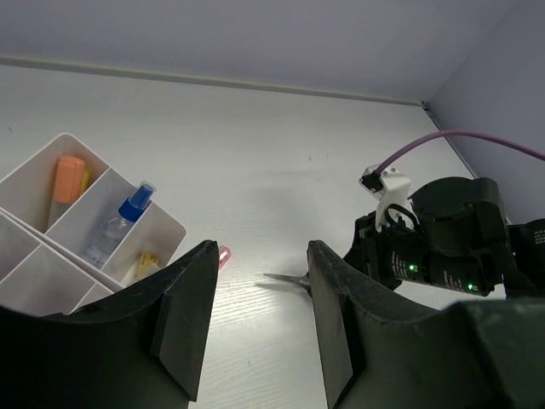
### Suppose a check flags an error unless the small blue-capped bottle @ 114,229 sits right of the gripper from the camera's view. Would the check pass?
No.

### Relative to the gripper in the camera image, which side does the blue cap @ 134,204 occupy, right or left?
Left.

